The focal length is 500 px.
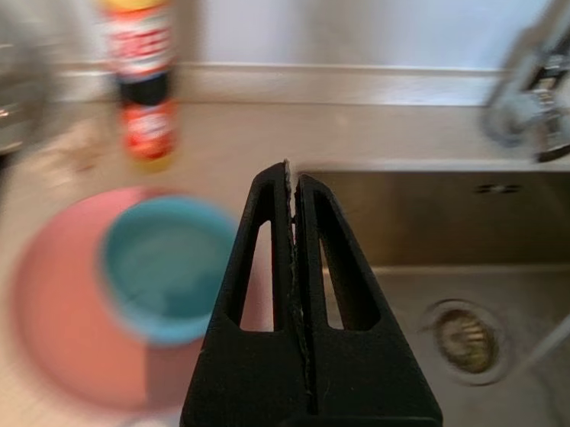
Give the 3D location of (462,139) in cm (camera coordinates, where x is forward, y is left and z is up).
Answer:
(58.0, -19.9, 8.4)

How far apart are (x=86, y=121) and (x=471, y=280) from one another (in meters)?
0.54

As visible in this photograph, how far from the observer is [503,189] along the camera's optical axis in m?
0.59

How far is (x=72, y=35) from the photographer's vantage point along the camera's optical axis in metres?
0.46

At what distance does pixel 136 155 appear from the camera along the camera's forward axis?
1.408 feet

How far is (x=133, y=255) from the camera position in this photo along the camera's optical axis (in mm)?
368

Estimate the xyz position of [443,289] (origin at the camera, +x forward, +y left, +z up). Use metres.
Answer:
(0.698, -0.213, -0.103)

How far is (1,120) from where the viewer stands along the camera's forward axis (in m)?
0.41

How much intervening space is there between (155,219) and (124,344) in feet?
0.31

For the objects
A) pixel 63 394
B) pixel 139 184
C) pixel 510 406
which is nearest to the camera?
pixel 63 394

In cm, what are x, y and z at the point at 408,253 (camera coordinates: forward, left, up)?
(65.8, -15.7, -5.2)

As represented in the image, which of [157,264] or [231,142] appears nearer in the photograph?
[157,264]

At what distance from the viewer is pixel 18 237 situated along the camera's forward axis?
0.39 meters

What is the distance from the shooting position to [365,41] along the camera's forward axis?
0.53 meters

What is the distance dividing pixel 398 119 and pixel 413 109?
0.03 meters

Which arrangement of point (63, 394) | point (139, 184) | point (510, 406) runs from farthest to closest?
point (510, 406)
point (139, 184)
point (63, 394)

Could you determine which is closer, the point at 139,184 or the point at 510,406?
the point at 139,184

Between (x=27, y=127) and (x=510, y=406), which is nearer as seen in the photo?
(x=27, y=127)

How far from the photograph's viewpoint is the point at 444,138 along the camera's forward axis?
0.58 meters

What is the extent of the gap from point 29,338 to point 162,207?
0.13 m

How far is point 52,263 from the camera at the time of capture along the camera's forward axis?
36.9 centimetres

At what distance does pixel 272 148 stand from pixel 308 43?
0.12 m

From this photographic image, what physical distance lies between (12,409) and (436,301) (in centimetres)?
52.8
